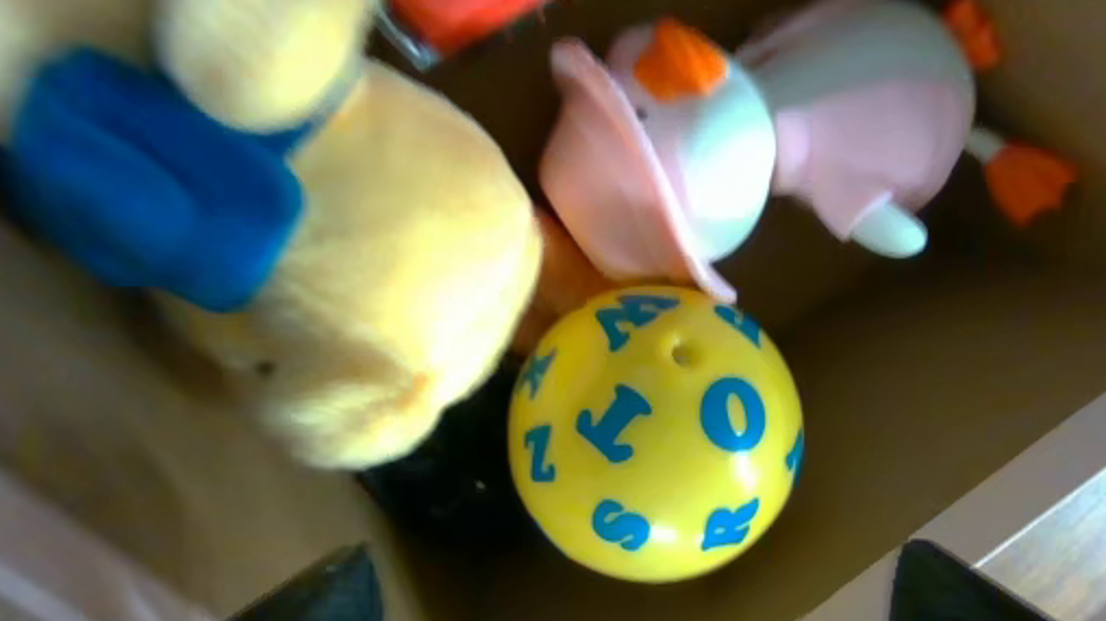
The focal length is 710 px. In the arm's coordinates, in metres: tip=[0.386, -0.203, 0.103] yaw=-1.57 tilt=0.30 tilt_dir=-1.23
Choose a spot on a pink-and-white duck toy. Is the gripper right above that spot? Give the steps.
Pink-and-white duck toy: pixel (824, 116)
Where the gripper would land: (572, 432)
Gap right in the picture ≈ 0.063 m
Gap up in the picture ≈ 0.056 m
Picture right, in the arm's axes = (cos(yaw), sin(yaw)) = (cos(-1.57), sin(-1.57)) = (0.001, -1.000)
Picture up, in the arm's axes = (-sin(yaw), cos(yaw)) = (1.000, 0.001)
Move = gap right * picture right + gap up * picture up = 0.063 * (0.001, -1.000) + 0.056 * (1.000, 0.001) = (0.056, -0.063) m
Goal = tip + move = (0.386, -0.203) + (0.056, -0.063) = (0.442, -0.266) m
Distance to move = sqrt(0.056^2 + (-0.063)^2) = 0.084 m
Lined up (within 0.02 m)? 0.084 >= 0.02, so no
